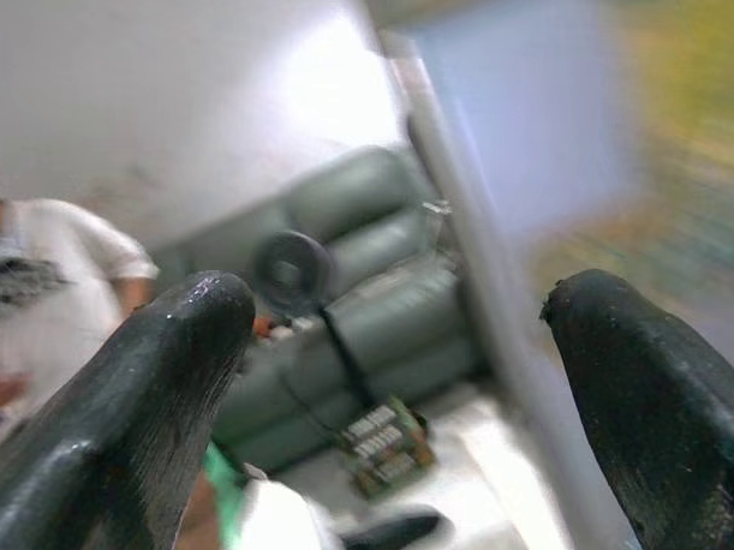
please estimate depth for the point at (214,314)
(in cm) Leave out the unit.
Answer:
8.5
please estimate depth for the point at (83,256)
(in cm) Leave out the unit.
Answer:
100.1
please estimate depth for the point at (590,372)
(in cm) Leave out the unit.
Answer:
8.5
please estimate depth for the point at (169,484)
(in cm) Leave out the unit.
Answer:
7.2
